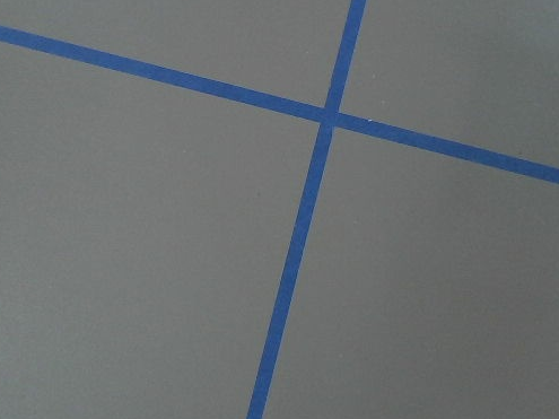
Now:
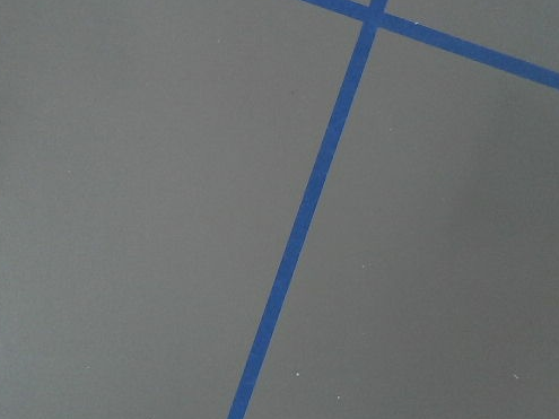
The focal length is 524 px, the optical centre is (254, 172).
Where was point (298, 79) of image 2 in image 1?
[263, 182]
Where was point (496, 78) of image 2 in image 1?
[450, 165]
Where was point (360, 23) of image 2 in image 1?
[317, 123]
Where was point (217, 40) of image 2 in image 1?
[182, 151]
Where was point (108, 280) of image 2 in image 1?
[94, 393]
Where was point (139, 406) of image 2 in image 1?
out of view
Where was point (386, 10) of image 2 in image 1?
[341, 110]
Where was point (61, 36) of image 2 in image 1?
[31, 159]
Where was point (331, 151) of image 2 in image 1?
[300, 248]
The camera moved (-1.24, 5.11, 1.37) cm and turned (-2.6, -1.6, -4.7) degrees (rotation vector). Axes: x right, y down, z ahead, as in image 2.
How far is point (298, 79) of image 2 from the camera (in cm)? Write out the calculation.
Same point in image 1: (263, 182)
Lens distortion: small
With the camera's turn undone = (263, 182) rotated by (2.6, 1.6, 4.7) degrees = (278, 160)
Parallax in y = 160 − 79 = 81 px
Pixels from centre = 160 − 172 = -12 px
Depth = (focal length × move down − pixels from centre × move ahead) / parallax = (524 × 5.11 − (-12) × 1.37) / 81 = (2677.64 − (-16.44)) / 81 = 2694.08 / 81 = 33.3 cm
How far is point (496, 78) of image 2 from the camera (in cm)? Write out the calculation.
Same point in image 1: (450, 165)
Lens distortion: small
With the camera's turn undone = (450, 165) rotated by (2.6, 1.6, 4.7) degrees = (468, 158)
Parallax in y = 158 − 78 = 80 px
Pixels from centre = 158 − 172 = -14 px
Depth = (focal length × move down − pixels from centre × move ahead) / parallax = (524 × 5.11 − (-14) × 1.37) / 80 = (2677.64 − (-19.18)) / 80 = 2696.82 / 80 = 33.7 cm
